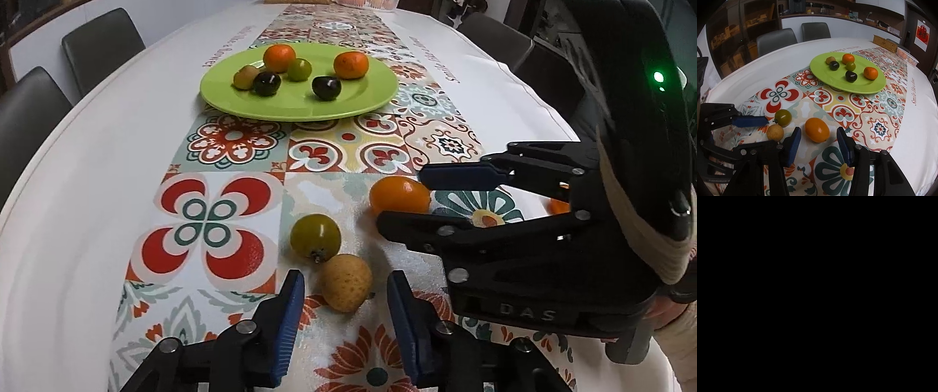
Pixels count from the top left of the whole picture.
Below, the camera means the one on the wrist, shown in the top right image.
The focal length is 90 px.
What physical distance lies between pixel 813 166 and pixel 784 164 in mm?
60

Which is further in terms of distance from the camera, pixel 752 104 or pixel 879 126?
pixel 752 104

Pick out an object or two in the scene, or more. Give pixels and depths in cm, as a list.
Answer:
- tan round fruit (775,132): 11.3 cm
- green plate (832,81): 18.8 cm
- green tomato-like fruit (783,115): 13.0 cm
- oval orange fruit (817,130): 11.3 cm

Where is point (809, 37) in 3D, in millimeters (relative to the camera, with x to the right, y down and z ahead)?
(-105, -721, 832)

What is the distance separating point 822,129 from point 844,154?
4.3 cm

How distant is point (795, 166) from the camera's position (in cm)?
10.3

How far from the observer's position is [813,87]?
20.1 centimetres

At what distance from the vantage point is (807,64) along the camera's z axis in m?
0.271

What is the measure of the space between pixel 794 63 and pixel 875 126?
0.947ft

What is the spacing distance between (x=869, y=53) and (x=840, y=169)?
1.673 feet

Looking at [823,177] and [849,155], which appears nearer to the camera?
[849,155]

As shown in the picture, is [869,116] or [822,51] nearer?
[869,116]

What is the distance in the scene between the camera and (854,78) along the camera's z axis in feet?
0.635

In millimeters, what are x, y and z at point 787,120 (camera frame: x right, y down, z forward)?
(-46, 25, 132)

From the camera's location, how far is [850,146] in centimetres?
7.9

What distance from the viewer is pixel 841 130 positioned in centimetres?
10.9

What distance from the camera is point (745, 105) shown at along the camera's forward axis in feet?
0.553

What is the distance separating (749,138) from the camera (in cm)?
12.2
